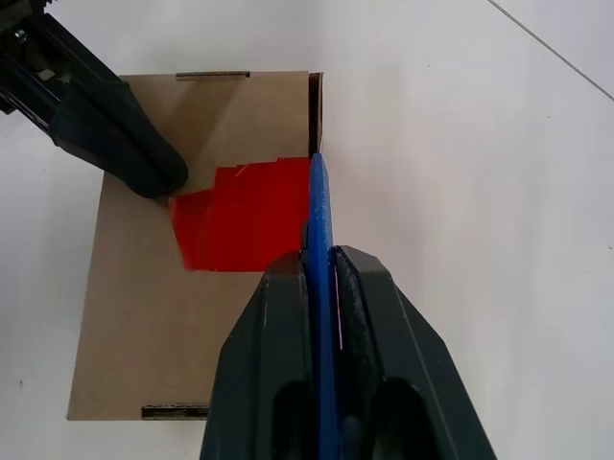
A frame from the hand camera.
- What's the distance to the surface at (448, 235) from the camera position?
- 20.7 cm or so.
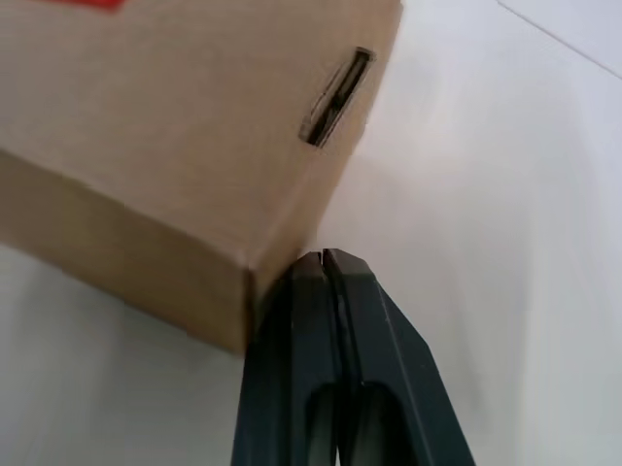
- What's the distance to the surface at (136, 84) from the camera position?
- 6.6 cm or so.
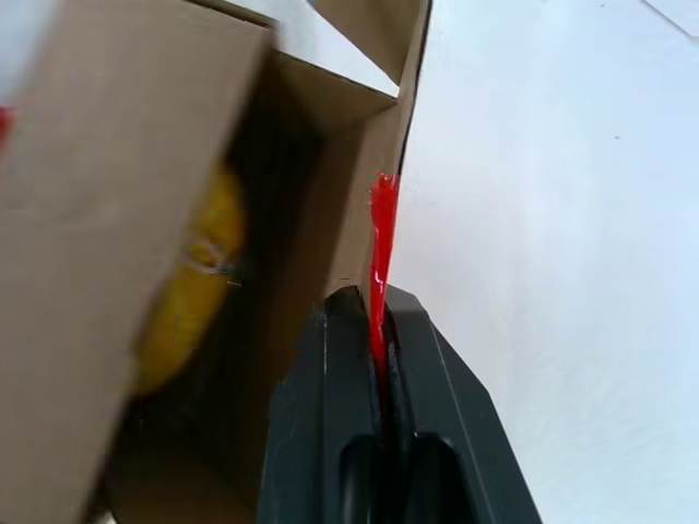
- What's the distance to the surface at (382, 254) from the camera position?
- 7.4 cm or so.
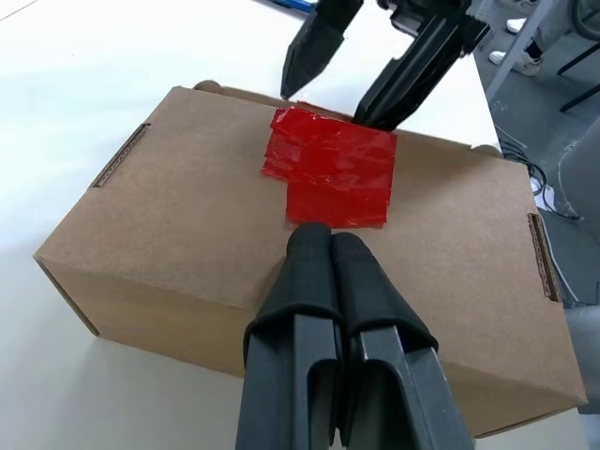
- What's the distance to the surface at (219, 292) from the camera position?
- 9.7 cm or so.
